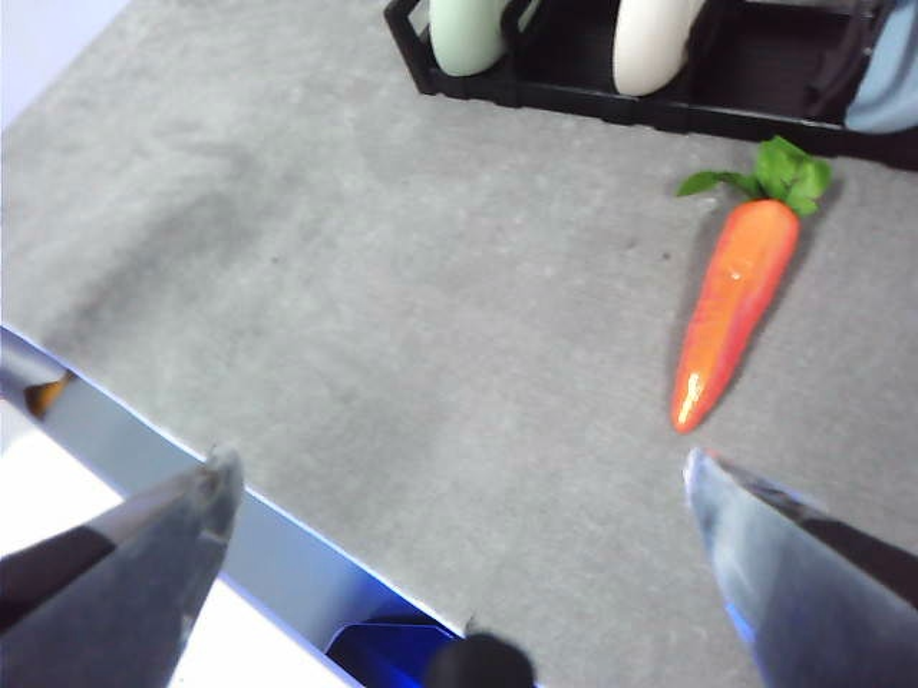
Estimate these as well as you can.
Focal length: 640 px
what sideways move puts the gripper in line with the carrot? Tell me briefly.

Measured left/right from the fingertips, the carrot sits 0.159 m right.

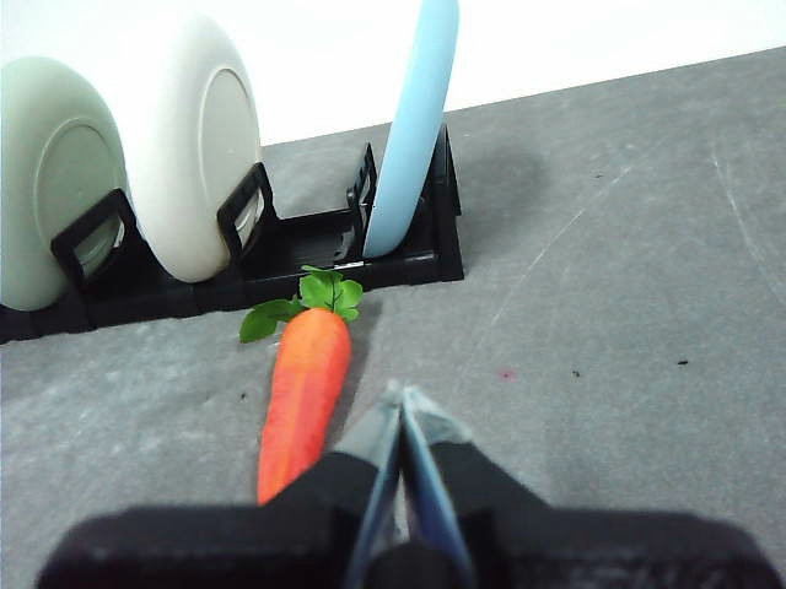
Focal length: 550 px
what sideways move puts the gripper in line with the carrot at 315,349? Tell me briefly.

Measured left/right from the fingertips, the carrot at 315,349 sits 0.049 m left.

